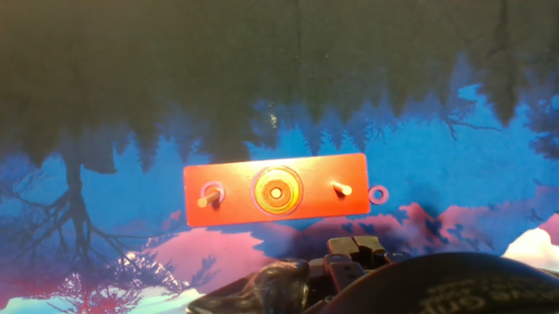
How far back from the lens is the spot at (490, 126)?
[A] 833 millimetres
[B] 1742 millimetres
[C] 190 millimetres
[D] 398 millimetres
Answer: D
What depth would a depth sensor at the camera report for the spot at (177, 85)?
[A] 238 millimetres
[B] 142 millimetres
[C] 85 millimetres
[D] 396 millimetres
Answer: D
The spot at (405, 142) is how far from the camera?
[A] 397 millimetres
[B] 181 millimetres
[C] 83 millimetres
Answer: A
